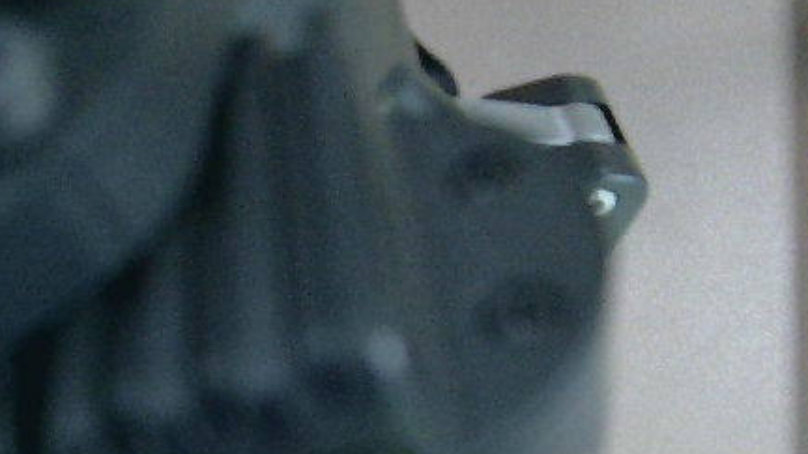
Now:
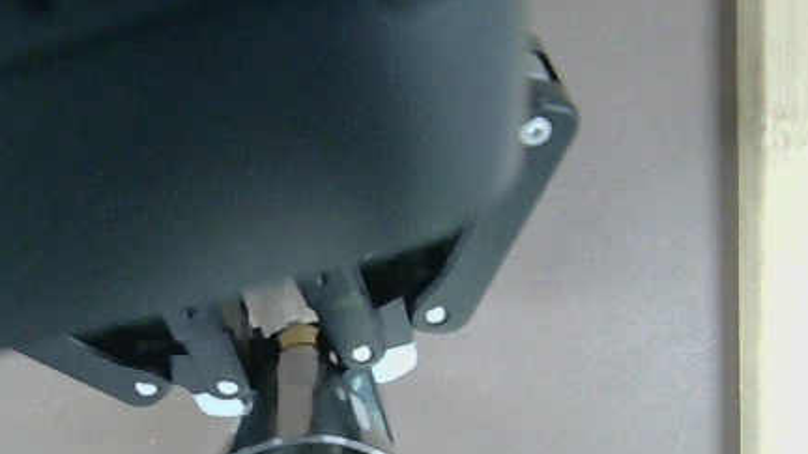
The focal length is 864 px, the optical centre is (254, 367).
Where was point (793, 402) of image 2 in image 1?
out of view
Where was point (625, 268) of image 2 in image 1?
[692, 256]
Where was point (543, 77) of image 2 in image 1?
[607, 139]
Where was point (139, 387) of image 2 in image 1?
moved
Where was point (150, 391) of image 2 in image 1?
moved
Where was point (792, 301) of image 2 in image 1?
out of view
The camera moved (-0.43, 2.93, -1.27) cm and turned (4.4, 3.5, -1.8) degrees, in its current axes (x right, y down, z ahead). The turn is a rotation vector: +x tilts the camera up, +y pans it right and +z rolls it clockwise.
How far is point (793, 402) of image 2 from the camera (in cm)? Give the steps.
In image 1: out of view, so can't triangulate
Depth by eye ~ 34.7 cm
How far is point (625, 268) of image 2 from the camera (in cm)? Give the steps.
In image 1: (692, 256)
Lens distortion: small
With the camera's turn undone = (692, 256) rotated by (-4.4, -3.5, 1.8) degrees = (627, 338)
Parallax in y = 338 - 268 = 70 px
Pixels from centre = 338 - 367 = -29 px
Depth = (focal length * move down - pixels from centre * move ahead) / parallax = (864 * 2.93 - (-29) * (-1.27)) / 70 = (2531.52 - 36.83) / 70 = 2494.69 / 70 = 35.6 cm
